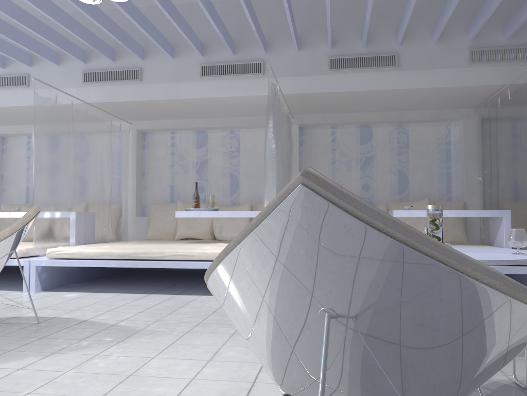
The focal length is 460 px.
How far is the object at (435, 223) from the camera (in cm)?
186.6
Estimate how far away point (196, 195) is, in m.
4.95
